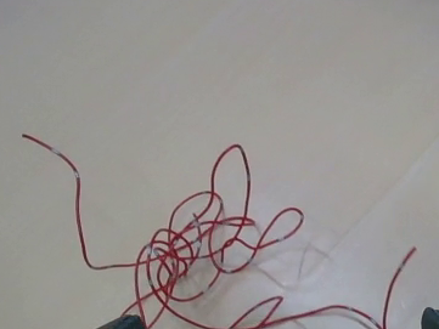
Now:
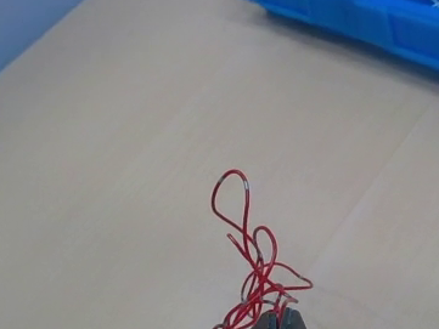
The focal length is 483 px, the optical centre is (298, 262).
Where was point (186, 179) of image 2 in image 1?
[215, 100]
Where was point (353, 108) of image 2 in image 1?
[426, 36]
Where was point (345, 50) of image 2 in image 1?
out of view
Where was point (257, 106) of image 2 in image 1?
[308, 19]
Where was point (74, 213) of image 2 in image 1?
[86, 125]
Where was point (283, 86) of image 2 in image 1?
out of view
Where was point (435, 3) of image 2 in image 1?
out of view
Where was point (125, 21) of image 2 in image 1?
out of view
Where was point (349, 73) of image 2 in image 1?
out of view
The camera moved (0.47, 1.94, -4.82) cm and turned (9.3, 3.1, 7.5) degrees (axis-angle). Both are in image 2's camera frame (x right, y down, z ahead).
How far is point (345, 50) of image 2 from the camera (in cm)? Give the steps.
Match in image 1: out of view, so can't triangulate
Depth by eye ≈ 40.2 cm
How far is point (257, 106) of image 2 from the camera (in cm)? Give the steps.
Match in image 1: (308, 19)
Lens distortion: small
Without the rotation = (308, 19) rotated by (-9.3, -3.1, -7.5) degrees = (257, 112)
Disparity in y = 112 - 106 = 6 px, too small to triangulate
Depth by eye ≈ 39.5 cm
